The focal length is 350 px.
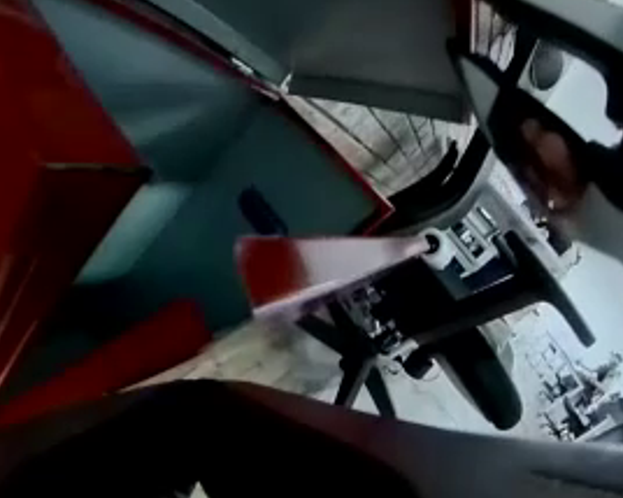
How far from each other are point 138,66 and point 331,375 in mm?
1096

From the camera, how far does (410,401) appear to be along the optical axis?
1548 mm

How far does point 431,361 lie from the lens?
979 millimetres

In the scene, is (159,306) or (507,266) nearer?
(159,306)

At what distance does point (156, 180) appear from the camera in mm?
353

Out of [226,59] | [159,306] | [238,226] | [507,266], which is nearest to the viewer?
[226,59]

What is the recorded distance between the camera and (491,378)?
0.700 m

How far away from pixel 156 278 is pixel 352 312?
0.873 meters

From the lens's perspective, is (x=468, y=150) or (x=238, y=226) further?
(x=468, y=150)

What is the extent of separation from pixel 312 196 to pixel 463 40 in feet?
0.753

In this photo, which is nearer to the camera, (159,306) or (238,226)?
(238,226)

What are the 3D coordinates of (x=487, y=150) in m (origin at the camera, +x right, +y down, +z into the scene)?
(0.371, -0.193, 0.731)

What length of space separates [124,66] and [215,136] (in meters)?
0.156

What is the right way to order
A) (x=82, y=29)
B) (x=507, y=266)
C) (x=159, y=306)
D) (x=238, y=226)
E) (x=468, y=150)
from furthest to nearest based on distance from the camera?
(x=507, y=266) > (x=468, y=150) > (x=159, y=306) > (x=238, y=226) > (x=82, y=29)

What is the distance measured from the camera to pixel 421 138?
1.102 meters

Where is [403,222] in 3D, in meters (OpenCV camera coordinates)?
(0.212, -0.059, 0.847)

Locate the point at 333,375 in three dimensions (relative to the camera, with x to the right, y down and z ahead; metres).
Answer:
(0.083, 0.409, 1.163)

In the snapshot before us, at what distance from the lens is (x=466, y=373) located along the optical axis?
727mm

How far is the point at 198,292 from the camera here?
0.434 m

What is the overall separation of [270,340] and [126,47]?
895 mm

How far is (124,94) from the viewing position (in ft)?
0.759

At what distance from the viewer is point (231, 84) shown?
31.6 centimetres

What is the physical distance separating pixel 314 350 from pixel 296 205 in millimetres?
865
